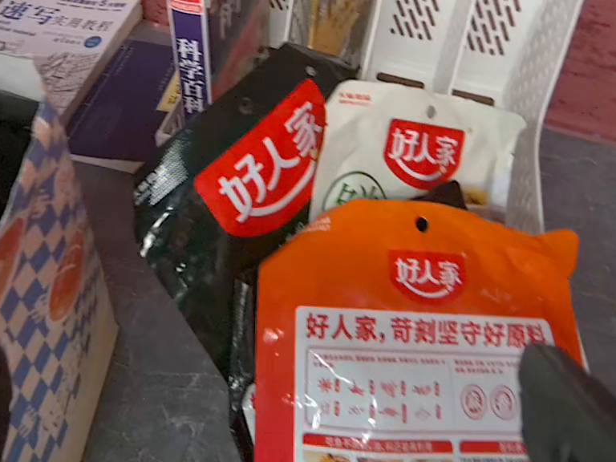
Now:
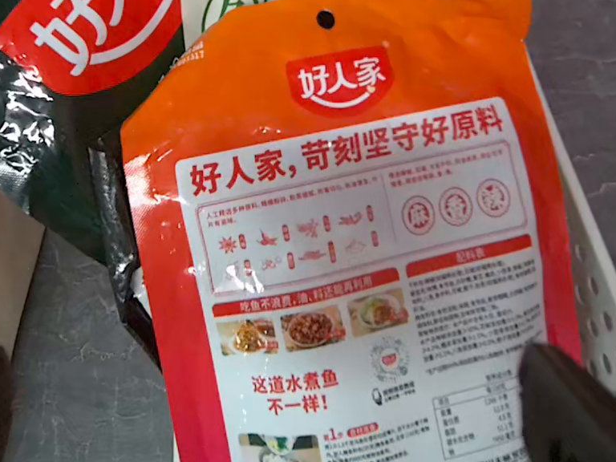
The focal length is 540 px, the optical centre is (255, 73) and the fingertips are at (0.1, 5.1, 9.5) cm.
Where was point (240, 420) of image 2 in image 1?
out of view
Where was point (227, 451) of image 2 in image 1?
out of view
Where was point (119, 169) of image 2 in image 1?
[254, 300]
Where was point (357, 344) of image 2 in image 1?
out of view
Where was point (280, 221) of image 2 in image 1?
[368, 376]
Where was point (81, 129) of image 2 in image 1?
[230, 262]
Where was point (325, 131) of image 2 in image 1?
[410, 312]
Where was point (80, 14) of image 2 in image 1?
[251, 177]
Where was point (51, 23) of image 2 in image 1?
[232, 180]
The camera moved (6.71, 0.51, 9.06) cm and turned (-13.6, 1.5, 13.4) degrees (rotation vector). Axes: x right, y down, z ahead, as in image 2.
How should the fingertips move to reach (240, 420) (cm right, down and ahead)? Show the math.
Match in image 1: out of view, so can't triangulate
Estimated depth ≈ 22.4 cm
Right of the camera ≈ -0.7 cm
Down from the camera ≈ 13.5 cm
From the fingertips = (right, down, depth) - fingertips = (-0.7, 13.5, 22.4) - (0.1, 5.1, 9.5) = (-0.8, 8.4, 12.9) cm
If I closed now, would that point be between the fingertips? no
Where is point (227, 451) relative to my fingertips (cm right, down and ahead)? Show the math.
Match in image 1: out of view, so can't triangulate
Estimated depth ≈ 22.4 cm
Right of the camera ≈ -1.2 cm
Down from the camera ≈ 14.6 cm
From the fingertips = (right, down, depth) - fingertips = (-1.2, 14.6, 22.4) - (0.1, 5.1, 9.5) = (-1.3, 9.5, 12.9) cm
If I closed now, would that point be between the fingertips? no
